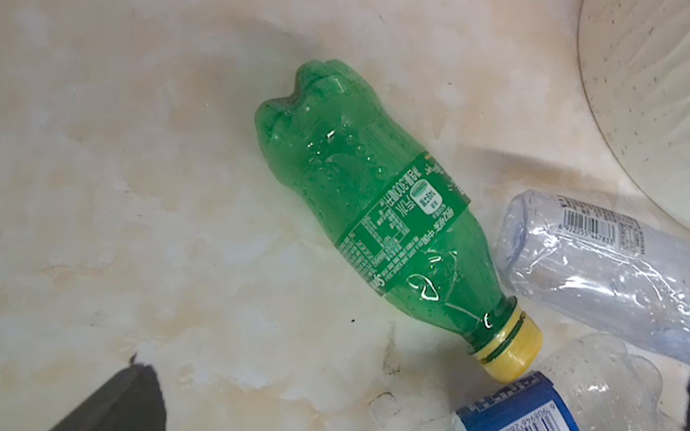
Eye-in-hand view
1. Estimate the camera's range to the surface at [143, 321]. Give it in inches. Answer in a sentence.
The surface at [143, 321] appears at a camera distance of 11.5 in.
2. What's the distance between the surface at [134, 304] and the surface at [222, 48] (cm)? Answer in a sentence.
The vector from the surface at [134, 304] to the surface at [222, 48] has a length of 13.0 cm.
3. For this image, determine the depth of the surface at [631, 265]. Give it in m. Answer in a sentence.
From the lens, the surface at [631, 265] is about 0.258 m away.
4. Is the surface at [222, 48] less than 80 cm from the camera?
yep
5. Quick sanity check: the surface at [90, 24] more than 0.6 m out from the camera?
nope
